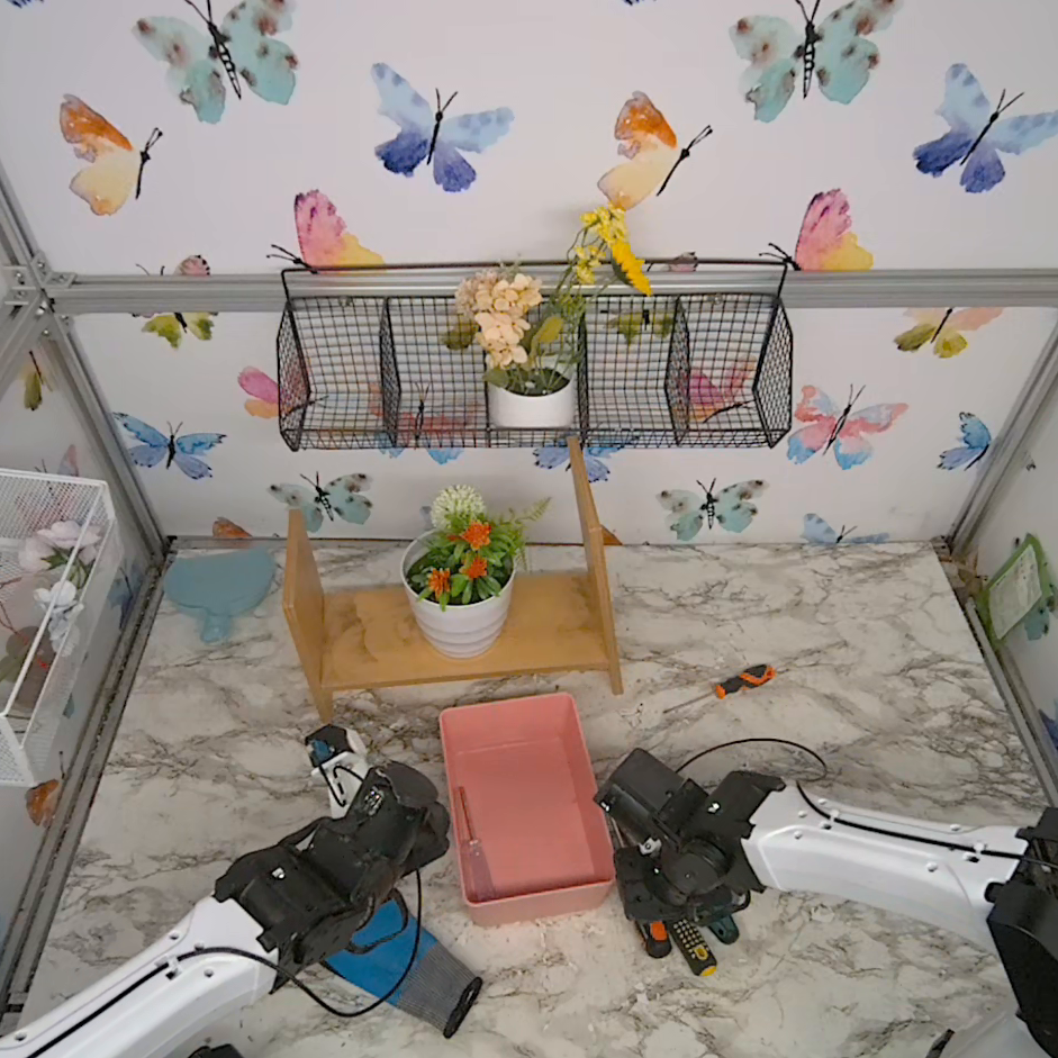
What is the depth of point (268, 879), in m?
0.58
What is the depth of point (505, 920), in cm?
88.7
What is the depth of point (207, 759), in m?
1.01
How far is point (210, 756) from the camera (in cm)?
101.5
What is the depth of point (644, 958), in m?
0.86
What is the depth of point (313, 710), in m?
1.03
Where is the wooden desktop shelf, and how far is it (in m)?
(355, 635), 1.035 m
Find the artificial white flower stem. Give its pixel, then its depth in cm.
(57, 630), 71.0 cm
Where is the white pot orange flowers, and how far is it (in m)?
(460, 571), 0.900 m
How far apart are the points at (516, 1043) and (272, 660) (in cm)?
55.9
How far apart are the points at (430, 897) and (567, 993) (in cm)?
17.2
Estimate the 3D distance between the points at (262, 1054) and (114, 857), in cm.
28.2
